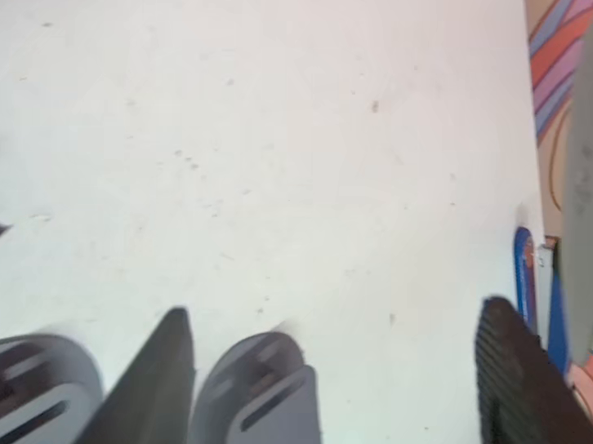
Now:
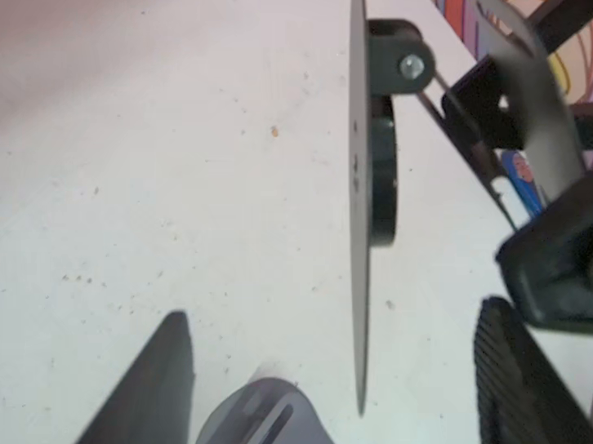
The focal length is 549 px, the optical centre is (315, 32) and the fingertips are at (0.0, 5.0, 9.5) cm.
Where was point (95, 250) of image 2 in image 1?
[209, 139]
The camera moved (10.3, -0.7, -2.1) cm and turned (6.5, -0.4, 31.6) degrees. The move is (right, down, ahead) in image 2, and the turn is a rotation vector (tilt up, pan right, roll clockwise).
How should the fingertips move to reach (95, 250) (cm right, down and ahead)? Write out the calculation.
Match in image 1: (209, 139)
Lens distortion: small
Without the rotation = (209, 139) rotated by (-6.5, 0.4, -31.6) degrees = (300, 243)
Disparity in x = 300 − 95 = 205 px
Pixels from centre = 300 − 315 = -15 px
Depth = (focal length × move right − pixels from centre × move ahead) / disparity = (549 × 10.3 − (-15) × (-2.1)) / 205 = (5654.7 − 31.5) / 205 = 5623.2 / 205 = 27.4 cm
Right of the camera ≈ -11.0 cm
Down from the camera ≈ 10.2 cm
Offset = (right, down, depth) − fingertips = (-11.0, 10.2, 27.4) − (0.0, 5.0, 9.5) = (-11.0, 5.2, 17.9) cm
Between the fingers? no
